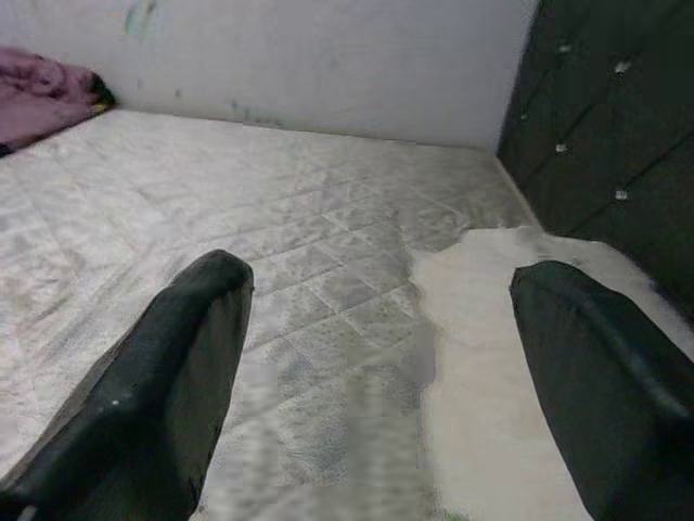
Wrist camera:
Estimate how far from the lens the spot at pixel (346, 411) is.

53.7 cm.

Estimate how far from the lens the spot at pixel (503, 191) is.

113.0 cm.

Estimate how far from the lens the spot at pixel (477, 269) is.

59.5 cm.

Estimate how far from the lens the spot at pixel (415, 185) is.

112.2 cm.

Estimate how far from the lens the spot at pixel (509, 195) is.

110.7 cm.

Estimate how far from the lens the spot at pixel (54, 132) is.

119.0 cm.

